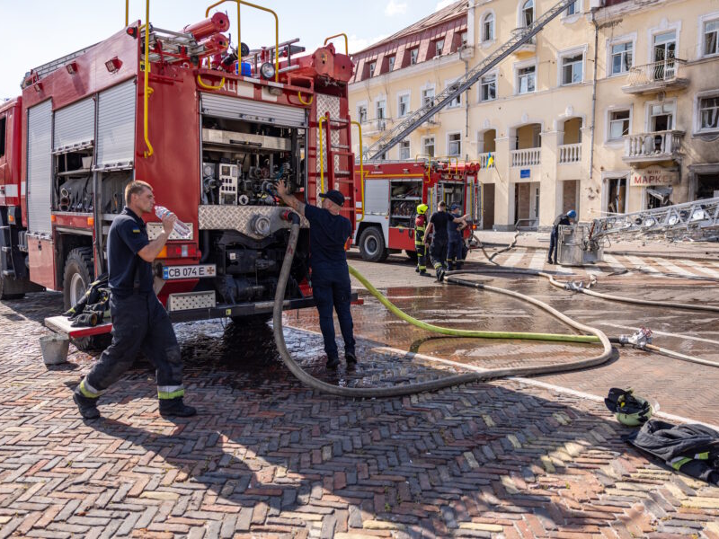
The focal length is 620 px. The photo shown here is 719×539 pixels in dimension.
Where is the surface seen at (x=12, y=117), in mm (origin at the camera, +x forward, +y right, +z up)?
(8739, -4892, 2146)

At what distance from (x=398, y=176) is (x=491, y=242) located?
31.2 ft

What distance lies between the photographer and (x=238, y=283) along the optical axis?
6.43 m

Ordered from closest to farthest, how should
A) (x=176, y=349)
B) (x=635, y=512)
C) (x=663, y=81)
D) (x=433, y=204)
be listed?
(x=635, y=512)
(x=176, y=349)
(x=433, y=204)
(x=663, y=81)

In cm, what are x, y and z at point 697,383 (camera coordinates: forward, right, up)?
(564, 311, -104)

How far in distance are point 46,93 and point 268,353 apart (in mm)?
4315

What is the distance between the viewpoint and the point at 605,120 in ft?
82.8

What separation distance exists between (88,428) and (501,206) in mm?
27249

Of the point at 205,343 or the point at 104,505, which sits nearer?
the point at 104,505

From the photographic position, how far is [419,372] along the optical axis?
6.00 metres

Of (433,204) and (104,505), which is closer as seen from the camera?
(104,505)

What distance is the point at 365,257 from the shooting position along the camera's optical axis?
17624 mm

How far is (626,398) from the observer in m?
4.67

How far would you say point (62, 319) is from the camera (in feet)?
20.1

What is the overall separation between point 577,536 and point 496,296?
817cm

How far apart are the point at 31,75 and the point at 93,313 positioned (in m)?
4.27

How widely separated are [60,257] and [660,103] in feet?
75.0

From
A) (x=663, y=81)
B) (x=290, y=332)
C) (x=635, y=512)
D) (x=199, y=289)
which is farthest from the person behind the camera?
(x=663, y=81)

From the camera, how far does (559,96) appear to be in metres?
26.9

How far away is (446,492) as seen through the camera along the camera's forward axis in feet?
11.6

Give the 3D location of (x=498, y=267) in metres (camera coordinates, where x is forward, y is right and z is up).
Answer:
(15.58, 3.51, 0.06)

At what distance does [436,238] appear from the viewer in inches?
535
